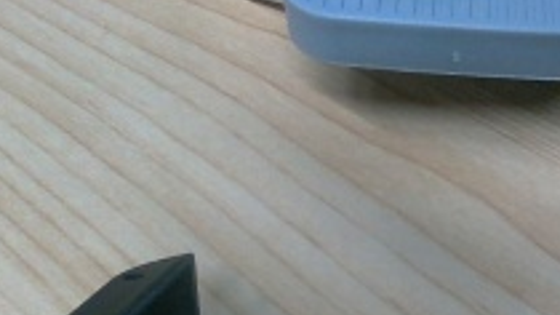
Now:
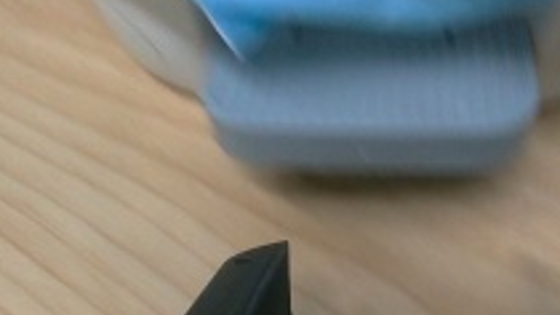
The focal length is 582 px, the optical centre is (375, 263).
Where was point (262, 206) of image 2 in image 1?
[335, 112]
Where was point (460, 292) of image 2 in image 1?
[547, 214]
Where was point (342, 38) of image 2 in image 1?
out of view
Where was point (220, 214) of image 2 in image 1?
[291, 121]
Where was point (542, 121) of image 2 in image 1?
out of view
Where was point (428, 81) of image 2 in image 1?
out of view
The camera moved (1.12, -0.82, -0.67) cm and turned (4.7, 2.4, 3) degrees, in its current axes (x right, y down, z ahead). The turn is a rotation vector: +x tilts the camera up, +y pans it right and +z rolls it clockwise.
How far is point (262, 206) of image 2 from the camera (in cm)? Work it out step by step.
Same point in image 1: (335, 112)
Lens distortion: small
With the camera's turn undone = (335, 112) rotated by (-4.7, -2.4, -3) degrees = (305, 164)
Parallax in x = 305 - 262 = 43 px
Pixels from centre = 305 - 375 = -70 px
Depth = (focal length × move right - pixels from centre × move ahead) / parallax = (582 × 1.12 - (-70) × (-0.67)) / 43 = (651.84 - 46.9) / 43 = 604.94 / 43 = 14.1 cm
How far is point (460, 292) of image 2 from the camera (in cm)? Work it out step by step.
Same point in image 1: (547, 214)
Lens distortion: small
With the camera's turn undone = (547, 214) rotated by (-4.7, -2.4, -3) degrees = (519, 254)
Parallax in x = 519 - 460 = 59 px
Pixels from centre = 519 - 375 = 144 px
Depth = (focal length × move right - pixels from centre × move ahead) / parallax = (582 × 1.12 - 144 × (-0.67)) / 59 = (651.84 - (-96.48)) / 59 = 748.32 / 59 = 12.7 cm
